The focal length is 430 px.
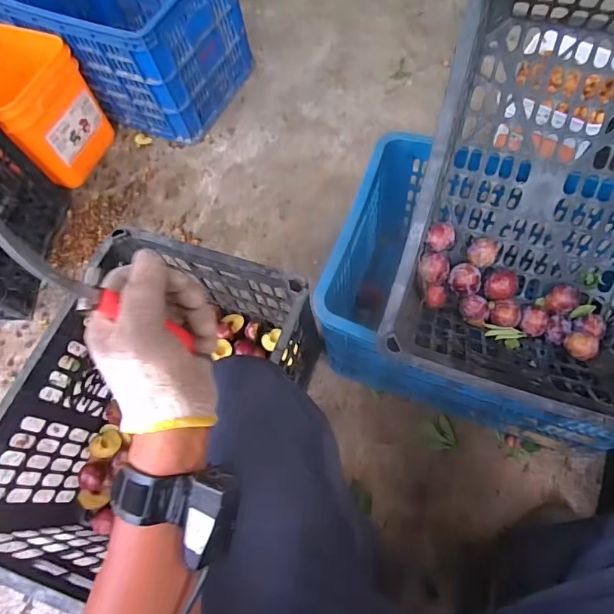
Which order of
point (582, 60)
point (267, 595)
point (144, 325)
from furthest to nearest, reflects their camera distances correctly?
1. point (582, 60)
2. point (267, 595)
3. point (144, 325)

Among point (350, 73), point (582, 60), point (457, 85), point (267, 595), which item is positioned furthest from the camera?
point (350, 73)

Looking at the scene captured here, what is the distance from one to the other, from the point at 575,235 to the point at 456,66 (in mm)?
379

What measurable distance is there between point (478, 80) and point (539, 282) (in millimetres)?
332

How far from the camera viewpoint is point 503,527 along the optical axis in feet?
2.525

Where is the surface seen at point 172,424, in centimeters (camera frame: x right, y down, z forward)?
(-9.2, 8.2, 31.3)

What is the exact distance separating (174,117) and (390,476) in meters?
0.965

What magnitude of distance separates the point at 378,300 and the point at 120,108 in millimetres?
869

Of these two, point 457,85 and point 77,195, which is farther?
point 77,195

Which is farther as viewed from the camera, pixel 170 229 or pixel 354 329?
pixel 170 229

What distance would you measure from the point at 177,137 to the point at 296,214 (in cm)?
39.3

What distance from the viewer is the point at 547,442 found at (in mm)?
753

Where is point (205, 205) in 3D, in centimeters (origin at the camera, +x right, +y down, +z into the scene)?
(-24.4, -25.2, 109.4)

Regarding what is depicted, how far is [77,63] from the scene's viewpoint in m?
1.046

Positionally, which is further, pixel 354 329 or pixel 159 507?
pixel 354 329

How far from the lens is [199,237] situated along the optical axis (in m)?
1.053

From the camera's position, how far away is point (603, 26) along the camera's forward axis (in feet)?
1.874

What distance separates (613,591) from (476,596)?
0.377 metres

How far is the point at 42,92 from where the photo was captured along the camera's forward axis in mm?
973

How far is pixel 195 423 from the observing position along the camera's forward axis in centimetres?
32.7

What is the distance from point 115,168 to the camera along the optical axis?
1176 millimetres

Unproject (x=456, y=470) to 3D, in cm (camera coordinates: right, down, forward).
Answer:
(28.7, 31.1, 80.7)

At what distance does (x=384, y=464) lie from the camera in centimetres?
82.4
